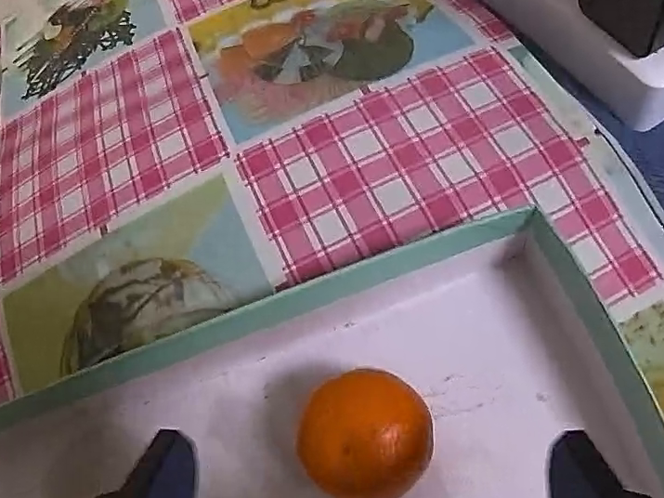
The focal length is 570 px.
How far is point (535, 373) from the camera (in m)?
0.18
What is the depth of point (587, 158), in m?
0.21
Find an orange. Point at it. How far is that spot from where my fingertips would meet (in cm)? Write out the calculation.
Where the fingertips would meet: pixel (372, 445), depth ≈ 12.9 cm
Orange: pixel (362, 428), depth ≈ 15.0 cm
Ahead = object depth − fingertip depth = 15.0 − 12.9 = 2.1 cm
Right of the fingertips ≈ -0.2 cm
Down from the fingertips ≈ 0.1 cm
Total distance = √(ahead² + right² + down²) = √(2.1² + (-0.2)² + 0.1²) = 2.1 cm
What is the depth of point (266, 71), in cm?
24.4
